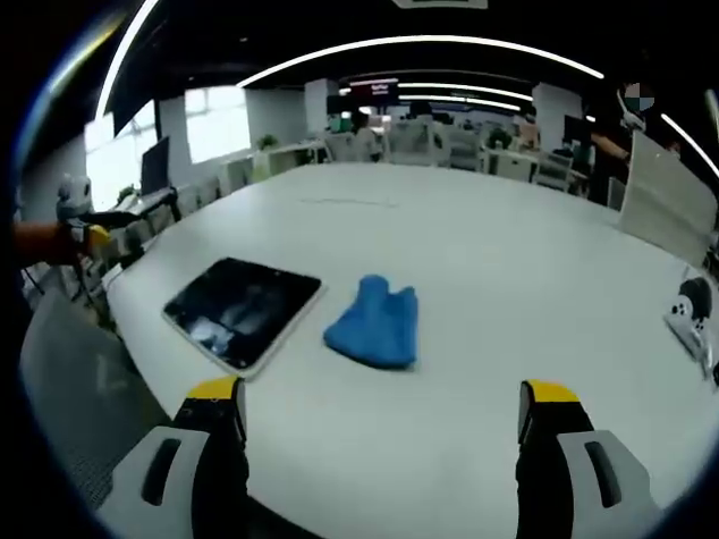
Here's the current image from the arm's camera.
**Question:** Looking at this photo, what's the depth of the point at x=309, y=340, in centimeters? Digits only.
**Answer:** 23.1

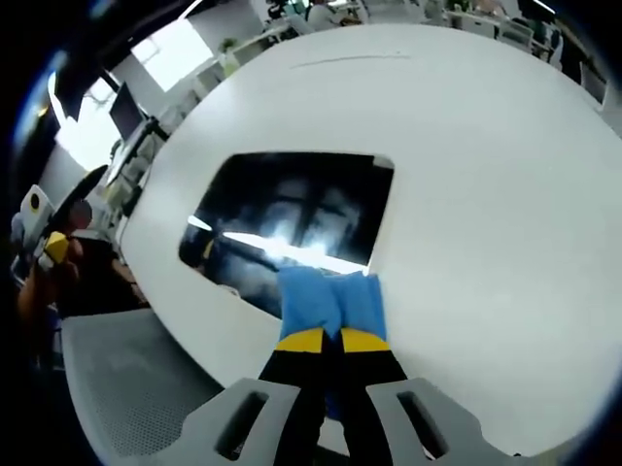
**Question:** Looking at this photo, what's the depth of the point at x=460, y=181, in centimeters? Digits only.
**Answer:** 14.1

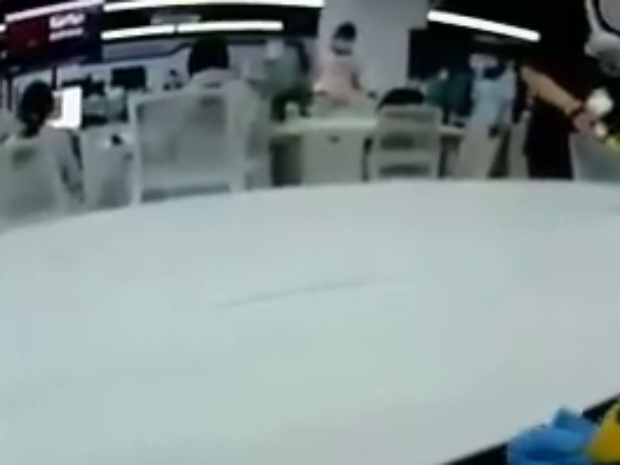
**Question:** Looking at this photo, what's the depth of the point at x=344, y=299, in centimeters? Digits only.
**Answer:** 57.9

